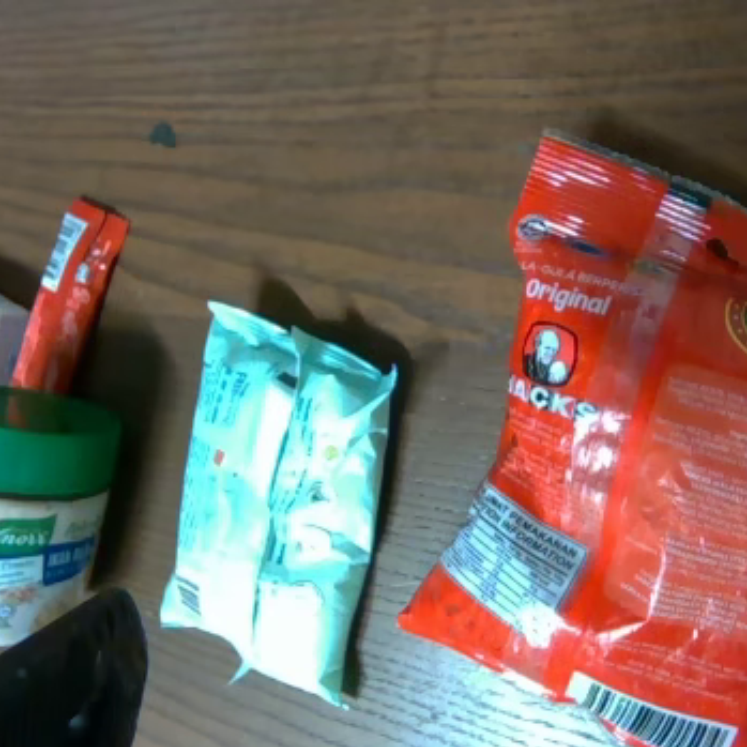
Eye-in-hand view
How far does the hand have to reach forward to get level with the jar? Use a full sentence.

The approach-axis offset between the TCP and the jar is 5.0 inches.

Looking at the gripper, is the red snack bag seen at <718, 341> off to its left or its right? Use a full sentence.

In the photo, the red snack bag seen at <718, 341> is found to the right of the gripper.

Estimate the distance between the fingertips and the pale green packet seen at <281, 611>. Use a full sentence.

The distance separating the pale green packet seen at <281, 611> from the fingertips is 6.0 inches.

